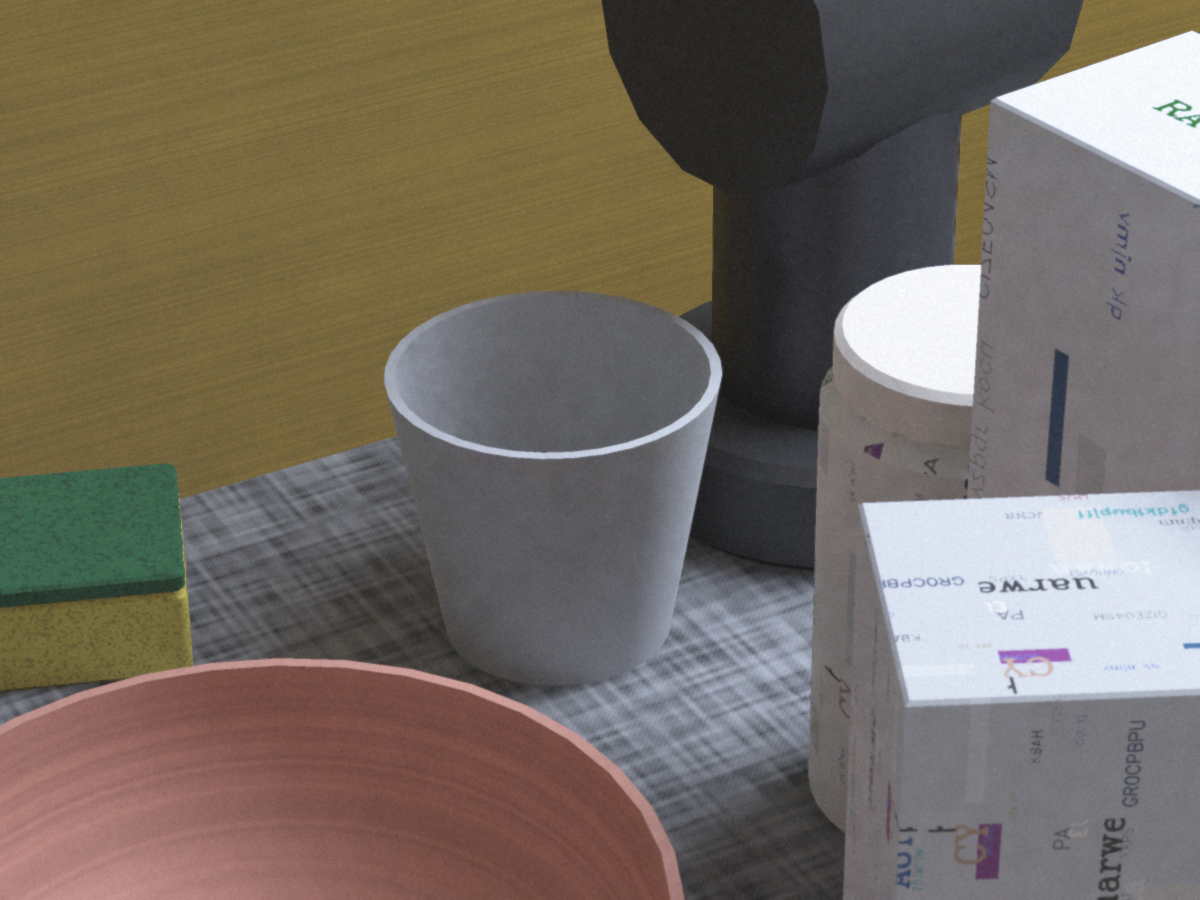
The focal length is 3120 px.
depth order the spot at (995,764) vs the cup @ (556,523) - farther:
the cup @ (556,523)
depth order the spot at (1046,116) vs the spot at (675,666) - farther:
the spot at (675,666)
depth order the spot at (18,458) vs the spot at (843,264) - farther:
the spot at (18,458)
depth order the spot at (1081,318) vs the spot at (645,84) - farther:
the spot at (645,84)
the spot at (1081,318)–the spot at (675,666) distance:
0.255 metres
